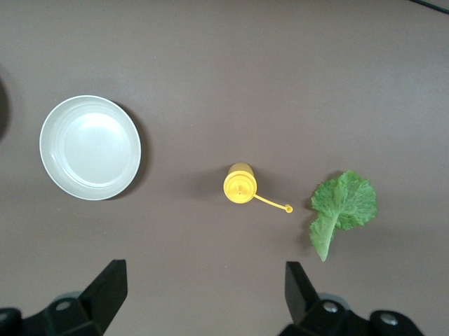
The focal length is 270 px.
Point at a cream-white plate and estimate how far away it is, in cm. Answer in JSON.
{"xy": [89, 141], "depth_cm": 52.7}
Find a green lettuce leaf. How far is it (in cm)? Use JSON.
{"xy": [344, 201], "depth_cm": 49.6}
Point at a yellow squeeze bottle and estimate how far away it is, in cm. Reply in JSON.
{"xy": [240, 185], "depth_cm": 37.1}
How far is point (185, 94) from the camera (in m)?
0.509
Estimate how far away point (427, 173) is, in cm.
50.2
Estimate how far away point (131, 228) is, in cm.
55.2
